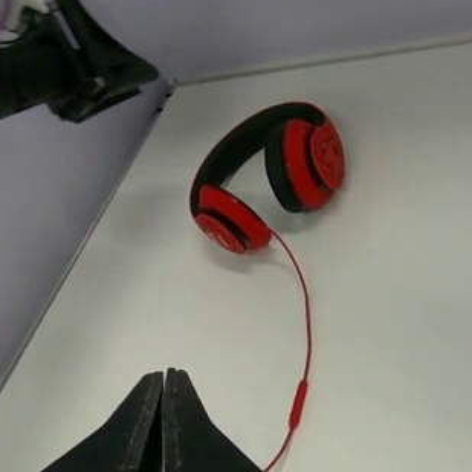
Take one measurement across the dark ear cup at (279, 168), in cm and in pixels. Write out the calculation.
Actual size ≈ 7.7 cm
Endpoints: (271, 130), (289, 212)
Size in the image = √((289 - 271)² + (212 - 130)²) = 84 px
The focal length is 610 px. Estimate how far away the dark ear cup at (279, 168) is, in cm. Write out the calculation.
Distance = focal length × actual size / size in the image = 610 × 7.7 / 84 = 55.9 cm
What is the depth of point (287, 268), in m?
0.593
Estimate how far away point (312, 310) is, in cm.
54.8
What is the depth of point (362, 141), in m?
0.617
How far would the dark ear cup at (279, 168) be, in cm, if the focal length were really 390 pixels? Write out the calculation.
Distance = focal length × actual size / size in the image = 390 × 7.7 / 84 = 35.8 cm
